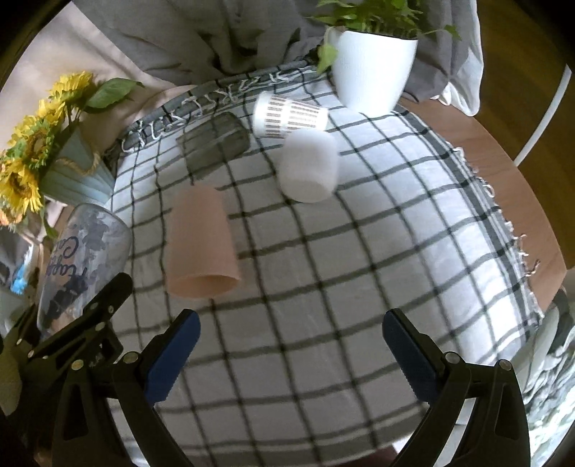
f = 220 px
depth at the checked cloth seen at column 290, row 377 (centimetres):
19.0
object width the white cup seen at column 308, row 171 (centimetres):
6.3
